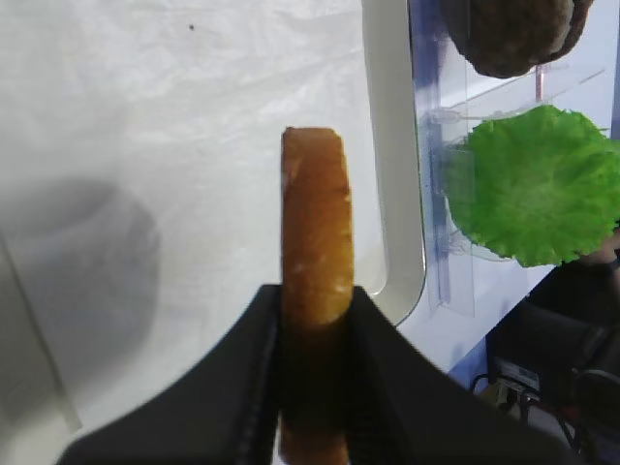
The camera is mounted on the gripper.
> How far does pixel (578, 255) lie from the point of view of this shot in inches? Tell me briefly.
Looking through the camera, pixel (578, 255) is about 12.9 inches away.
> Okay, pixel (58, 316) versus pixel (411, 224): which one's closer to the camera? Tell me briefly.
Depth-wise, of pixel (58, 316) and pixel (411, 224), the nearer is pixel (58, 316).
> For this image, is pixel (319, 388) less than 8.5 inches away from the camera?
Yes
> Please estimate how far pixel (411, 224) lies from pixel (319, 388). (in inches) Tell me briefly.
Going straight from pixel (411, 224) to pixel (319, 388) covers 9.0 inches.
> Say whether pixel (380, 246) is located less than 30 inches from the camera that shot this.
Yes
